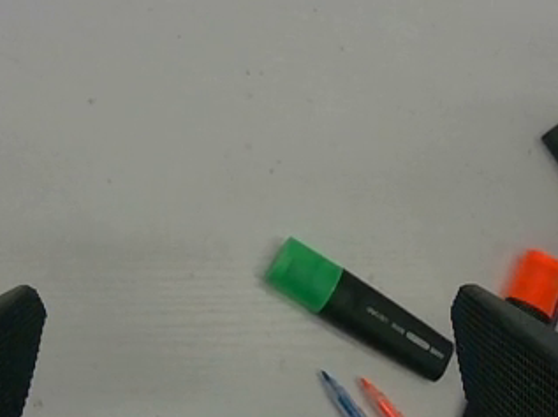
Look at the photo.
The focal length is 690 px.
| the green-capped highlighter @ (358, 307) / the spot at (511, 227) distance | 11.4 centimeters |
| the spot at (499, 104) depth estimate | 41.8 centimeters |
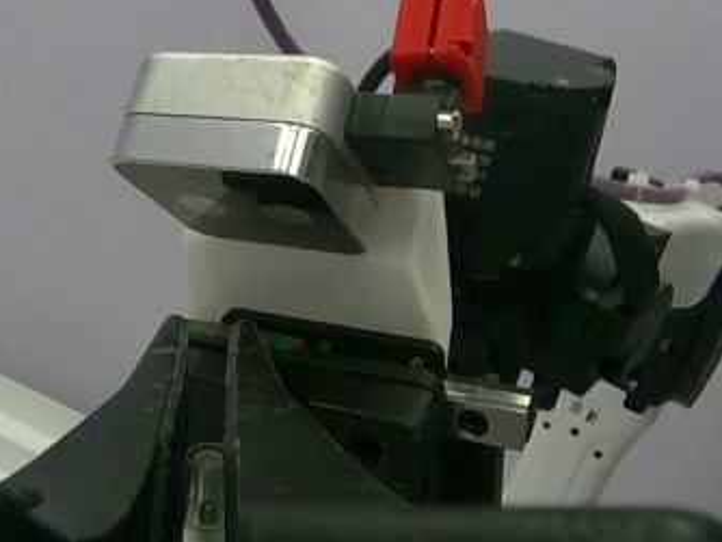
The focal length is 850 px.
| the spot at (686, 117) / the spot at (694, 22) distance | 8.1 centimeters |
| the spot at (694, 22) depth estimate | 75.7 centimeters |
